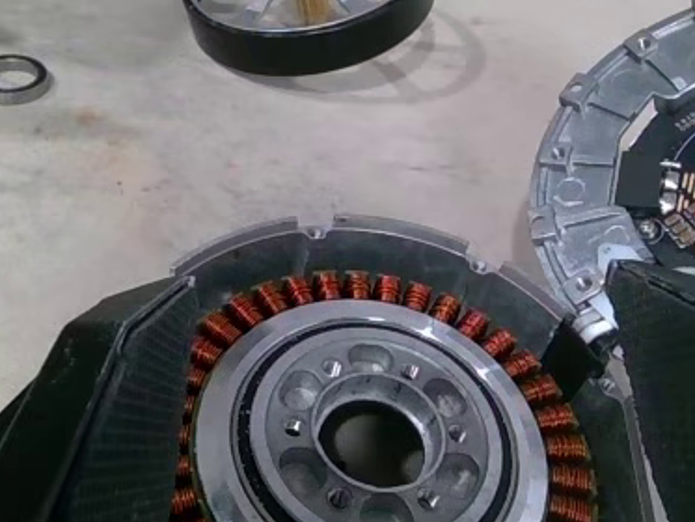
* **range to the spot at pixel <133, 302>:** 3 inches
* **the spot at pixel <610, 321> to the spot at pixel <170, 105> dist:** 5 inches
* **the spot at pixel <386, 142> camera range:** 7 inches
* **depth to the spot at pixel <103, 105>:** 7 inches
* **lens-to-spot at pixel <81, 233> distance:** 6 inches
